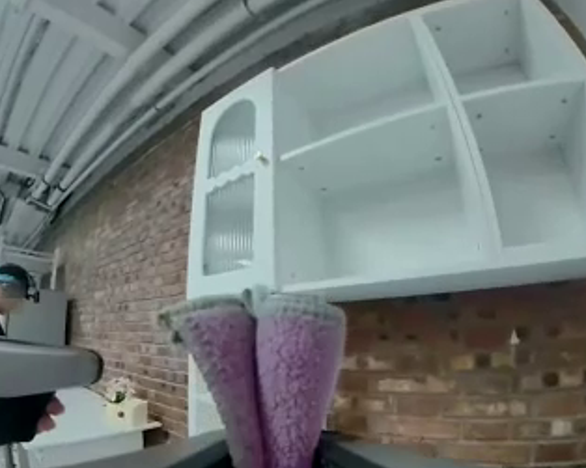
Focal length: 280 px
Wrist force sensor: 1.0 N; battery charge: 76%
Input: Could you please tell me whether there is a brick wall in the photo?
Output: Yes, there is.
Input: How far does the camera sit from pixel (497,439)? No need to be exact.
Output: ~20 in
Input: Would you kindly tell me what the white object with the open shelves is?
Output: It is a wall-mounted cabinet.
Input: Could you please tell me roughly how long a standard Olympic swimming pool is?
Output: A standard Olympic swimming pool is 50 metres long.
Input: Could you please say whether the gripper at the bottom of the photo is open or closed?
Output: The gripper looks closed, holding a piece of fabric.
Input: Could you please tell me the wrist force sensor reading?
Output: 1.0 N
